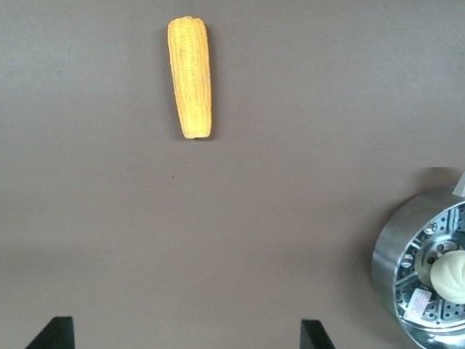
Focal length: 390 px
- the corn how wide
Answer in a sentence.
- Width-wise, the corn comes in at 1.9 inches.
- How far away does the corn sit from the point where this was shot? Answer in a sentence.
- The depth of the corn is 18.9 inches.
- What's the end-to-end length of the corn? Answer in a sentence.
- The length of the corn is about 6.0 inches.
